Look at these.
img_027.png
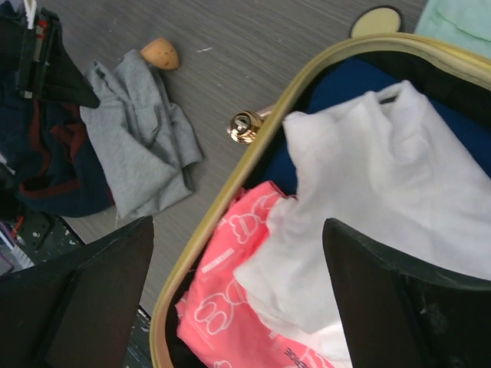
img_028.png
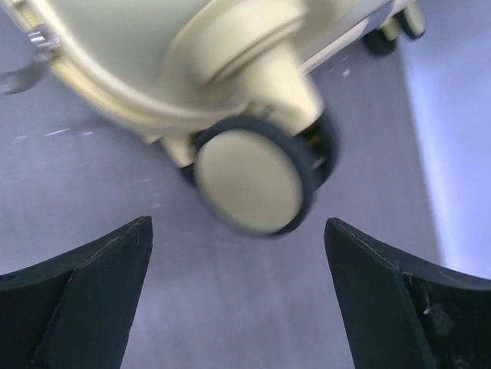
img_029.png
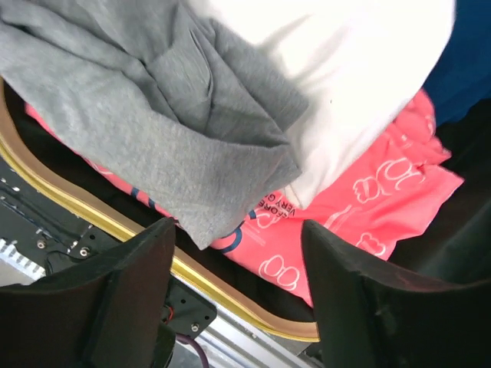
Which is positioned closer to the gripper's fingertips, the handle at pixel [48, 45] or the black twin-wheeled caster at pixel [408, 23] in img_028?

The handle.

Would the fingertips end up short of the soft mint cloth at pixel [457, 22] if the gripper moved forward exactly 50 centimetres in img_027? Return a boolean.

False

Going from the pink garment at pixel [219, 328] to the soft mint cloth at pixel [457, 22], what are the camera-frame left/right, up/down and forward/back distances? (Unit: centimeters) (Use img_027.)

Right by 25.4 centimetres; up by 32.2 centimetres; forward by 0.8 centimetres.

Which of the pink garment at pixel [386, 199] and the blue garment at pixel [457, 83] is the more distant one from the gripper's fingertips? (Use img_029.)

The blue garment.

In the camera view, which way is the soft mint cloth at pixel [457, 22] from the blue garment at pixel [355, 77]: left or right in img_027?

Right.

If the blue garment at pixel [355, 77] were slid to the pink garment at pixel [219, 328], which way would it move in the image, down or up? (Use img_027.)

Down.

